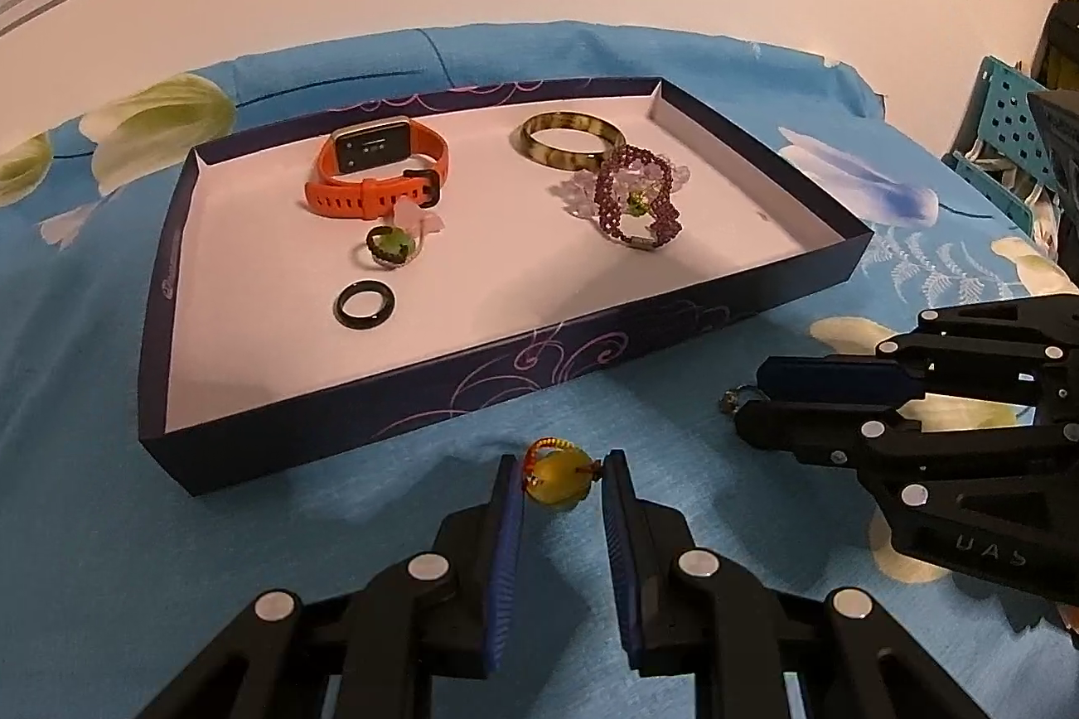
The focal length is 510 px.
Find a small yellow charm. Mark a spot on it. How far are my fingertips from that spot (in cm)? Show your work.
Where the fingertips would meet: pixel (557, 471), depth ≈ 13.1 cm
Small yellow charm: pixel (561, 471), depth ≈ 12.4 cm
Forward = object depth - fingertip depth = 12.4 - 13.1 = -0.7 cm
Right of the fingertips ≈ 0.1 cm
Down from the fingertips ≈ -0.2 cm
Straight-line distance = sqrt(forward^2 + right^2 + down^2) = sqrt((-0.7)^2 + 0.1^2 + (-0.2)^2) = 0.7 cm
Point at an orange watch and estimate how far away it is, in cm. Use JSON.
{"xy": [381, 142], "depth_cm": 23.8}
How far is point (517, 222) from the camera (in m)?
0.226
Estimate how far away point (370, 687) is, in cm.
5.2
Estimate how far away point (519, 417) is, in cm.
15.8
